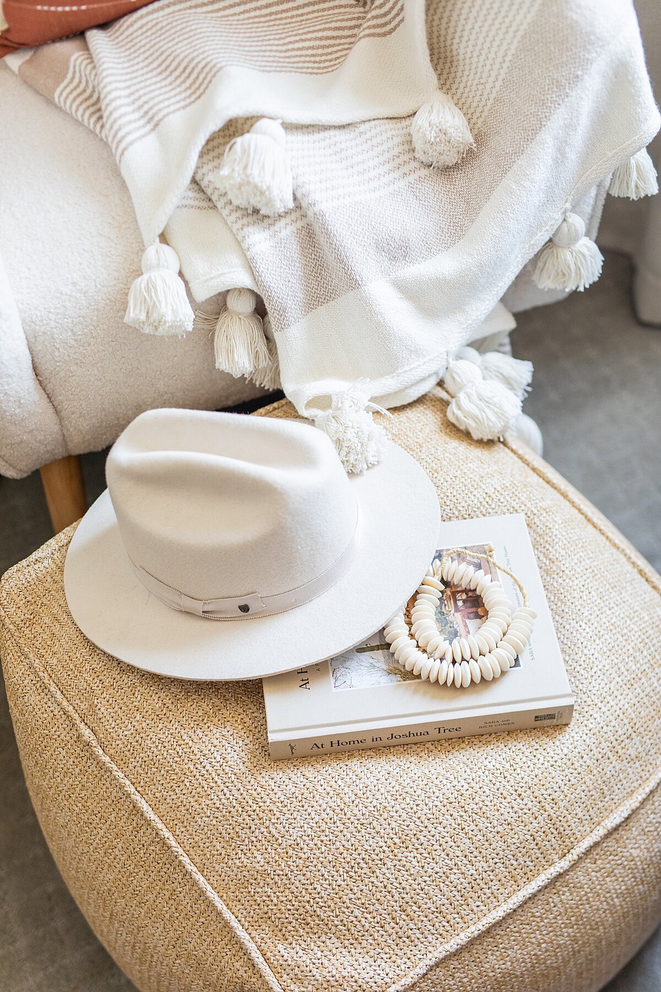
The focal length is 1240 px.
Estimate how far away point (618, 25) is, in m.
1.170
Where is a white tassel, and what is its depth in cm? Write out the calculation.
Location: (259, 170)
Opposite edges: (256, 121), (261, 213)
Size in pixels = sqrt((261 - 256)^2 + (213 - 121)^2) = 92 px
Actual size ≈ 8.7 cm
Depth = focal length * actual size / size in pixels = 1240 * 8.7 / 92 = 117.3 cm
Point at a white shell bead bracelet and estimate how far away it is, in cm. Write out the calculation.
Location: (472, 647)
Opposite edges: (394, 657), (527, 597)
Size in pixels = sqrt((527 - 394)^2 + (657 - 597)^2) = 146 px
Actual size ≈ 12.5 cm
Depth = focal length * actual size / size in pixels = 1240 * 12.5 / 146 = 106.2 cm
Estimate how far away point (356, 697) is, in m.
1.059
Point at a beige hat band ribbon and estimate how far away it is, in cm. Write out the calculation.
Location: (252, 598)
Opposite edges: (157, 598), (347, 570)
Size in pixels = sqrt((347 - 157)^2 + (598 - 570)^2) = 192 px
Actual size ≈ 16.6 cm
Depth = focal length * actual size / size in pixels = 1240 * 16.6 / 192 = 107.2 cm
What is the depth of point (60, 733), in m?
1.098
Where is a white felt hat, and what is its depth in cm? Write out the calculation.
Location: (243, 546)
Opposite edges: (64, 565), (436, 529)
Size in pixels = sqrt((436 - 64)^2 + (565 - 529)^2) = 374 px
Actual size ≈ 31.9 cm
Depth = focal length * actual size / size in pixels = 1240 * 31.9 / 374 = 105.8 cm
